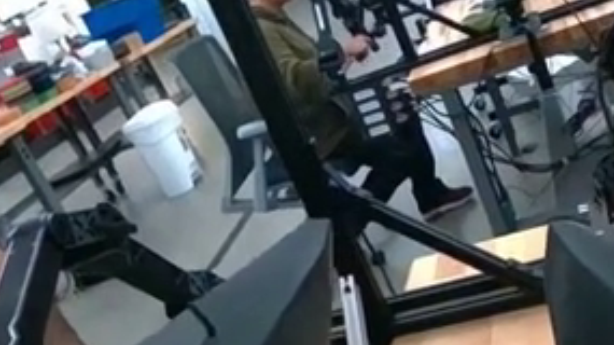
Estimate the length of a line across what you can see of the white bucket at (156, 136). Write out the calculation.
True size: about 61.7 cm
Opposite edges: (142, 109), (193, 183)
Apparent size = sqrt((193 - 142)^2 + (183 - 109)^2) = 90 px
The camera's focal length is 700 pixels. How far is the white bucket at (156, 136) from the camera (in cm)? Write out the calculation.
Distance from the camera = focal length * true size / apparent size = 700 * 61.7 / 90 = 479.9 cm
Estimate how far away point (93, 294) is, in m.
3.913
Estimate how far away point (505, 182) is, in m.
2.940
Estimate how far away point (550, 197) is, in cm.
266.7
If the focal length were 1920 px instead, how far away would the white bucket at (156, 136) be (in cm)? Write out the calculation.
Distance from the camera = focal length * true size / apparent size = 1920 * 61.7 / 90 = 1316.3 cm
